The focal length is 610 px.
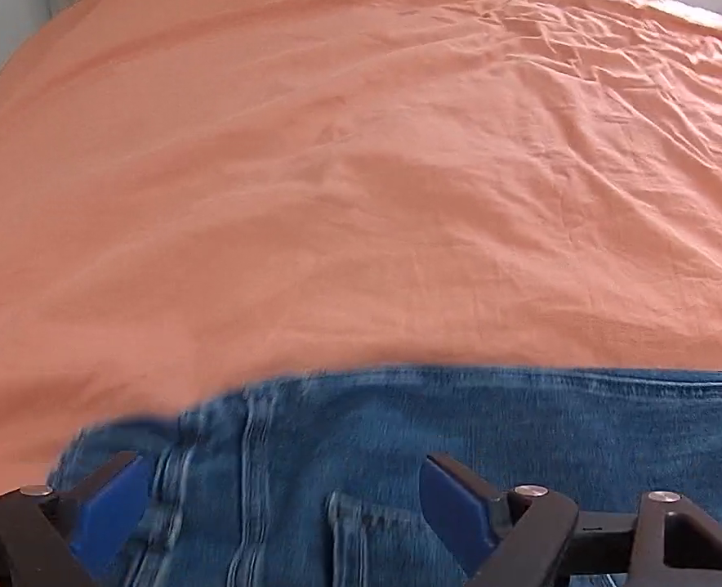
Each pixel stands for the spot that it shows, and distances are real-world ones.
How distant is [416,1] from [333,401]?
540 mm

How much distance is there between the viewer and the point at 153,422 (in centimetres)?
26.6

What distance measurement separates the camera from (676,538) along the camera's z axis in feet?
0.292

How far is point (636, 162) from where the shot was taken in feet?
1.579

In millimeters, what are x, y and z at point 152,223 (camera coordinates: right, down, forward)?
(-125, -43, 354)

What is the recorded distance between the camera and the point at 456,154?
1.445ft

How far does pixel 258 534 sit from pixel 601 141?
429mm

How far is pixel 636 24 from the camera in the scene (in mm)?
702

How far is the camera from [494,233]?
39.5cm

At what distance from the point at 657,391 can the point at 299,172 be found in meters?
0.266

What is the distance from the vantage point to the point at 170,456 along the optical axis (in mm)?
252

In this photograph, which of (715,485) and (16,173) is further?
(16,173)

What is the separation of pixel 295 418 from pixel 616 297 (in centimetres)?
22.7

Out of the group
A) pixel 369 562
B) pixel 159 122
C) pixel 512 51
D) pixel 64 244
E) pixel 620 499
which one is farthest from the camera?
pixel 512 51

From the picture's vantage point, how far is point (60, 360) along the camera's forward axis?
0.941ft

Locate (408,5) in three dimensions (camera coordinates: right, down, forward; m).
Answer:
(0.061, -0.323, 0.636)

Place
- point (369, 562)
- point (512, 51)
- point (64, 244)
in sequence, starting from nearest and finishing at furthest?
point (369, 562) → point (64, 244) → point (512, 51)

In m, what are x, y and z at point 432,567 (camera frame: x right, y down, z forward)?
(0.033, 0.115, 0.240)

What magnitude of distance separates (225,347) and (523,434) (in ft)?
0.516

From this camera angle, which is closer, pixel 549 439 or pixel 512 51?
pixel 549 439

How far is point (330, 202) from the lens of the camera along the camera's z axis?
0.387m

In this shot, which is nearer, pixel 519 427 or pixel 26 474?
pixel 26 474

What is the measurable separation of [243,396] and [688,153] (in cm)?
45.8
